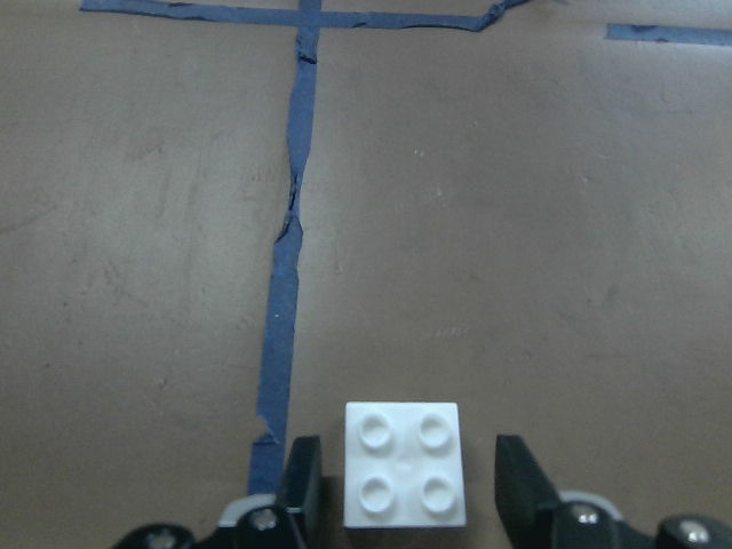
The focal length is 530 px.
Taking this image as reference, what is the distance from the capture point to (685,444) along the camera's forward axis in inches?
6.47

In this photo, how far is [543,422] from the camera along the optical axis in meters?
0.166

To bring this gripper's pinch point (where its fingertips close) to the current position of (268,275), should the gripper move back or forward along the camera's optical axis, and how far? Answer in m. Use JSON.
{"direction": "forward", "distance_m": 0.024}

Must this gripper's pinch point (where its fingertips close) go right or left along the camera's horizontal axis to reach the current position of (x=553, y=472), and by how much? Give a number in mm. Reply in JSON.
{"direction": "right", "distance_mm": 44}

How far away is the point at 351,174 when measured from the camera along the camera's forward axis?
0.202 meters

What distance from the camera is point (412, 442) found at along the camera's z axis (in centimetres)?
14.3

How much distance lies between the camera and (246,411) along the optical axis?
6.46 inches

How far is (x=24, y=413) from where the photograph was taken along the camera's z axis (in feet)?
0.529

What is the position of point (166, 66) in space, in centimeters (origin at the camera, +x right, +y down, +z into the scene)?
(-8.7, -8.6, 22.2)

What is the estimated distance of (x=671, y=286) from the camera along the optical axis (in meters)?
0.187

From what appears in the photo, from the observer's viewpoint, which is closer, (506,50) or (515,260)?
(515,260)

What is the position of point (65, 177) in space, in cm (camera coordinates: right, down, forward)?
(-11.5, -3.5, 19.7)

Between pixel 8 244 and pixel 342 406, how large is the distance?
0.430 feet

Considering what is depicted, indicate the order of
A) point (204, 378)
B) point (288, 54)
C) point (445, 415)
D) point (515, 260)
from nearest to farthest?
point (445, 415), point (204, 378), point (515, 260), point (288, 54)

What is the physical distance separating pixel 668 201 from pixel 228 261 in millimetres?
166

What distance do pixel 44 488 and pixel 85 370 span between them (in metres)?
0.035

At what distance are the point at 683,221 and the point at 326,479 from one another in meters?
0.159

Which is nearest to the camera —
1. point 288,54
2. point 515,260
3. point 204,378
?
point 204,378

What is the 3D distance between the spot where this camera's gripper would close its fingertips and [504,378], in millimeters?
42

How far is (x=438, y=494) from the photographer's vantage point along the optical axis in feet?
0.452

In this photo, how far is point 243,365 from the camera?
0.170 m

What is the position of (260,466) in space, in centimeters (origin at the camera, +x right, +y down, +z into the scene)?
(-3.4, 5.8, 15.7)

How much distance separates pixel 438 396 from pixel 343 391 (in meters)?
0.030

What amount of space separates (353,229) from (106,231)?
88 millimetres

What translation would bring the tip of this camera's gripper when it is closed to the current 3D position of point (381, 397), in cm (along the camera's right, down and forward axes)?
(-0.8, -2.0, 0.8)

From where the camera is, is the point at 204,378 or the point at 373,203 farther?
the point at 373,203

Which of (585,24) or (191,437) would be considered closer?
(191,437)
